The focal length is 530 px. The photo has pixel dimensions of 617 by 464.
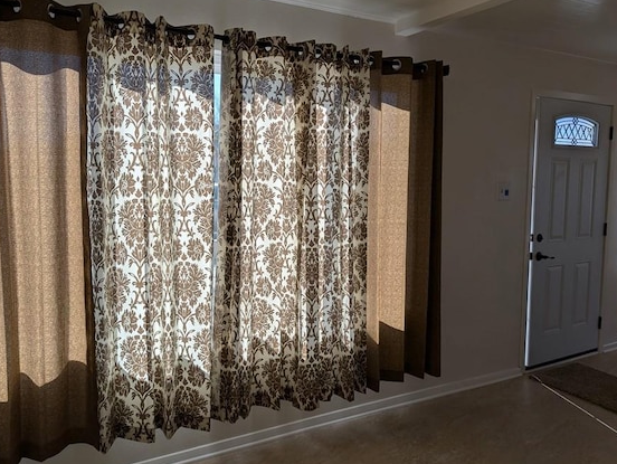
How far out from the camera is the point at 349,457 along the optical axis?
2.85 metres

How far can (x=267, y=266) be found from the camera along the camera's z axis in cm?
280

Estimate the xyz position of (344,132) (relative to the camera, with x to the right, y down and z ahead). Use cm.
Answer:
(20, -55, 292)

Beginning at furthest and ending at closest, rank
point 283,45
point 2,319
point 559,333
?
1. point 559,333
2. point 283,45
3. point 2,319

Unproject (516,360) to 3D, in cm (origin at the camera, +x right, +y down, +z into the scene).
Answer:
(160, 99, 409)

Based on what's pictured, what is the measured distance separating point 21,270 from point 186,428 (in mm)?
1178

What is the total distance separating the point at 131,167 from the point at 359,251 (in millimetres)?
1339

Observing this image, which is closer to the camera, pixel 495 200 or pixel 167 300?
pixel 167 300

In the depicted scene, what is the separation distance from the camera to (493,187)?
379cm

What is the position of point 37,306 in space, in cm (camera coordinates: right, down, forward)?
(-117, 32, 224)

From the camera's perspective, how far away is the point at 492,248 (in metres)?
3.83

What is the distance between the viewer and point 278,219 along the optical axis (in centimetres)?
280

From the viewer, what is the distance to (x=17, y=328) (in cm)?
221

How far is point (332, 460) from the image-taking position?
111 inches

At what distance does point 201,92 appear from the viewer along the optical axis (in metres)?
2.50

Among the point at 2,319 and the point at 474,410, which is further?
the point at 474,410

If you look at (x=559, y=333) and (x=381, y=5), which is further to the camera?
(x=559, y=333)

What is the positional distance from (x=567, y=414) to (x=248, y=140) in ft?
8.84

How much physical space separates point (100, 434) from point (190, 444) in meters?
0.57

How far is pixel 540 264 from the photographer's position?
4155mm

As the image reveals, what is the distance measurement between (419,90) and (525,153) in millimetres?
1229

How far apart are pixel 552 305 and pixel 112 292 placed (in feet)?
11.3

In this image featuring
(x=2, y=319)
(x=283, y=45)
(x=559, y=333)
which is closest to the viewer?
(x=2, y=319)
